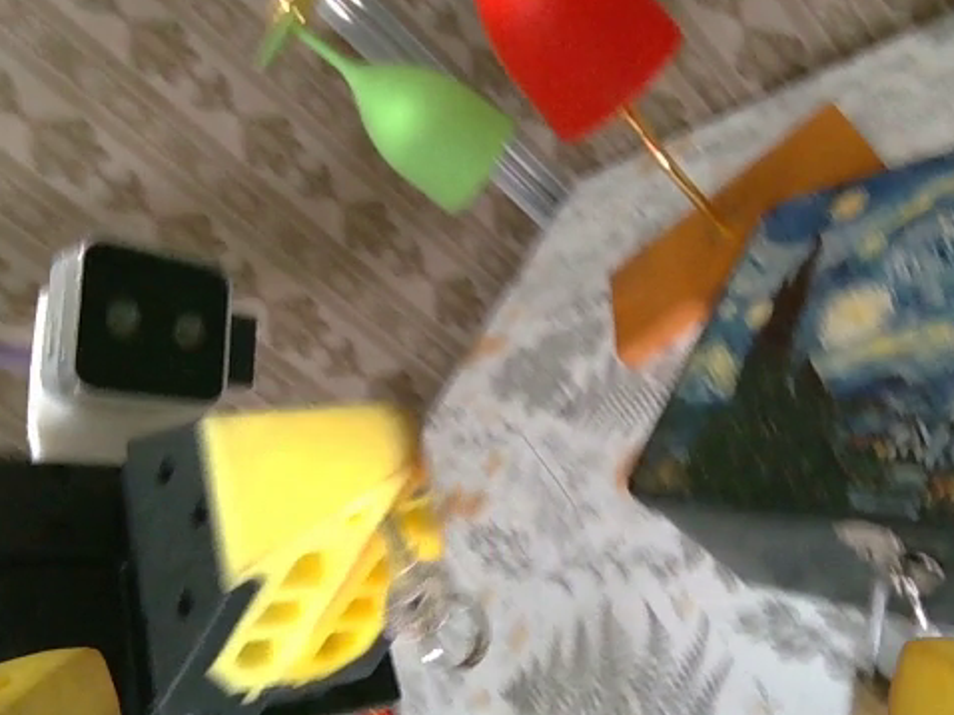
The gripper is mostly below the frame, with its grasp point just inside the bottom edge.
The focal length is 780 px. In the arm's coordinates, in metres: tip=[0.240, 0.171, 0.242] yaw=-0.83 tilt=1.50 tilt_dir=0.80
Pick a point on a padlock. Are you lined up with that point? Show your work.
Padlock: pixel (889, 574)
Going straight down, the gripper lands: below the image
Offset right in the image ≈ 0.016 m
Offset up in the image ≈ 0.126 m
Image right, in the arm's axes = (cos(yaw), sin(yaw)) = (cos(-0.83), sin(-0.83)) = (0.675, -0.738)
Image up, in the arm's axes = (-sin(yaw), cos(yaw)) = (0.738, 0.675)
Move = offset right * image right + offset up * image up = 0.016 * (0.675, -0.738) + 0.126 * (0.738, 0.675) = (0.104, 0.073) m
Target = tip + move = (0.240, 0.171) + (0.104, 0.073) = (0.344, 0.244) m
Distance to move = sqrt(0.104^2 + 0.073^2) = 0.127 m
Lined up (within 0.02 m)? 0.127 >= 0.02, so no
